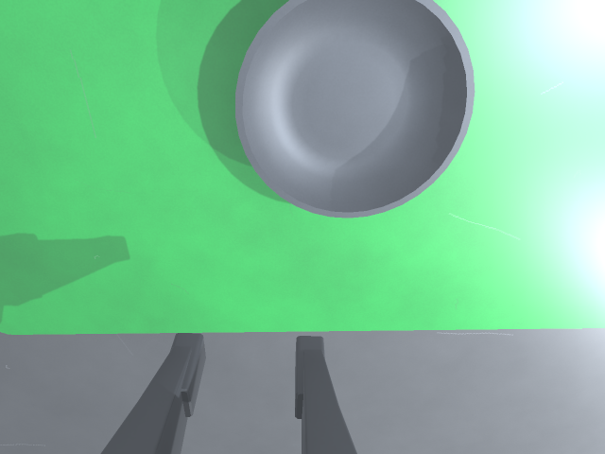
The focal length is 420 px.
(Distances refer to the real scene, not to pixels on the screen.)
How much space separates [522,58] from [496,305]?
0.454 feet

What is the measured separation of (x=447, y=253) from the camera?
228 mm

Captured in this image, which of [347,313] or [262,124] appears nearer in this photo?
[262,124]

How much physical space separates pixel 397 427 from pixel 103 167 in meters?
0.264

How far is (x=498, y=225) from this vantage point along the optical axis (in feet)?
0.719

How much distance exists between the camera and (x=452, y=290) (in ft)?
0.791

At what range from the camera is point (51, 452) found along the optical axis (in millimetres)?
316

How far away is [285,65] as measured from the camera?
0.172m

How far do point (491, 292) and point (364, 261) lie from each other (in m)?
0.079

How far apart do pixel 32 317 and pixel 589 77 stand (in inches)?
12.37

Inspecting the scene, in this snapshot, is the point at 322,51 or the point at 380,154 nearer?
the point at 322,51

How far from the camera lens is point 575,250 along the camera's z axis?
22.8cm

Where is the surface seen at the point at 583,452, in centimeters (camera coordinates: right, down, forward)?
(22.0, 17.6, 32.7)

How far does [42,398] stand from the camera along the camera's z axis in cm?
28.5

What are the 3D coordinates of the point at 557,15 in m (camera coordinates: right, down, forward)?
(0.103, -0.086, 0.170)

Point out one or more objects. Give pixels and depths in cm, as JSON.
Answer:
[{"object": "bowl", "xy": [354, 102], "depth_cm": 18.2}]

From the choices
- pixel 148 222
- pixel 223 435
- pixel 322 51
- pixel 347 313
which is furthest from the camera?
pixel 223 435

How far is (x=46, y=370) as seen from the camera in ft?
0.889
